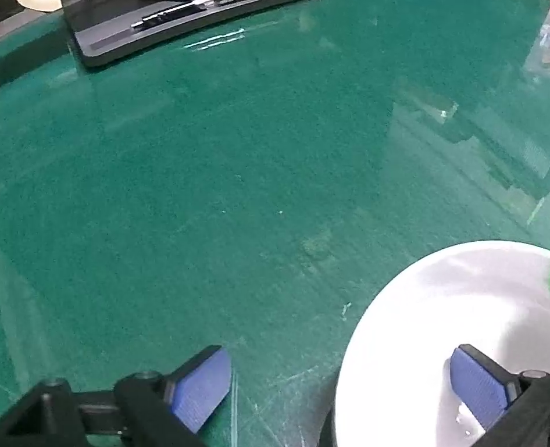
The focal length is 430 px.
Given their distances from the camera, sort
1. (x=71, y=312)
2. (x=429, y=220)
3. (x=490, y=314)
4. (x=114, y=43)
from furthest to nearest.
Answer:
1. (x=114, y=43)
2. (x=429, y=220)
3. (x=71, y=312)
4. (x=490, y=314)

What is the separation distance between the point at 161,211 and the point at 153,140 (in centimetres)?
5.3

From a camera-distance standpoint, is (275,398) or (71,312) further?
(71,312)

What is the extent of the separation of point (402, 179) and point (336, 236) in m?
0.051

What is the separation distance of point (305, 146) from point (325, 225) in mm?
53

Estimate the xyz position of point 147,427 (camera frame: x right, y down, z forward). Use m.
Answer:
(-0.026, 0.038, 0.074)

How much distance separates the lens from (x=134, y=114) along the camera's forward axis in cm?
25.3

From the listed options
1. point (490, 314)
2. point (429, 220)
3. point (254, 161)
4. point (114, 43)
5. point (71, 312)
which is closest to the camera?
point (490, 314)

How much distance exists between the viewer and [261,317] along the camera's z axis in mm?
171

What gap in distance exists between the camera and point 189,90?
26.5cm

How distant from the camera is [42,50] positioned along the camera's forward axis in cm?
31.9

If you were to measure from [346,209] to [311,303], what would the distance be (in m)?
0.052

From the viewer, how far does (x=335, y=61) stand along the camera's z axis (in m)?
0.281

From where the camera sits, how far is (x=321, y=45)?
0.295m

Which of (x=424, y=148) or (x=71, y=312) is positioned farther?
(x=424, y=148)

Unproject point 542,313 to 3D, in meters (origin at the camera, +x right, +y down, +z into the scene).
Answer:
(0.098, 0.033, 0.134)

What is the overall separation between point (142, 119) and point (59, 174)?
60 millimetres

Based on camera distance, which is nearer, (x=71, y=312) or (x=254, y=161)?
(x=71, y=312)

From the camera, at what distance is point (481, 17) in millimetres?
340

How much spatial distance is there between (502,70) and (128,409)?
1.070ft

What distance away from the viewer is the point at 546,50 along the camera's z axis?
310mm

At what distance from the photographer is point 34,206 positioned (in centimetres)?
21.3

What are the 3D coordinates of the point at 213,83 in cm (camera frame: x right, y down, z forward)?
(-4.2, -9.1, 26.8)
